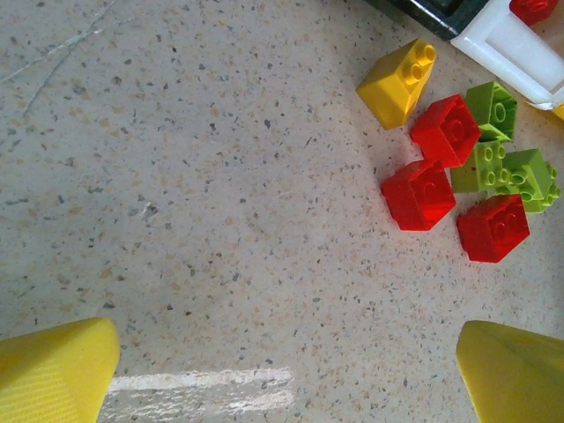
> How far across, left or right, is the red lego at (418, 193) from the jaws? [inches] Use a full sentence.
Taken left-right from the claw, the red lego at (418, 193) is located 2.8 in to the right.
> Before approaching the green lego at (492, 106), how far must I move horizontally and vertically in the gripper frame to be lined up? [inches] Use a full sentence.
In the tool frame, pointing the fingers straight at the green lego at (492, 106) calls for a shift of 5.4 in to the right and 1.2 in up.
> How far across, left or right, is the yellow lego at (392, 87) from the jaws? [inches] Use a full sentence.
Taken left-right from the claw, the yellow lego at (392, 87) is located 2.1 in to the right.
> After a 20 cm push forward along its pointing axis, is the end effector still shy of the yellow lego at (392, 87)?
No
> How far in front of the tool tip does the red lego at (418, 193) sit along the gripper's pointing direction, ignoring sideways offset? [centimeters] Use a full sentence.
The axial distance from the jaws to the red lego at (418, 193) is 10.7 cm.
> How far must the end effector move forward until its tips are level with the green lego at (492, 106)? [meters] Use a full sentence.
The axial distance from the jaws to the green lego at (492, 106) is 0.173 m.
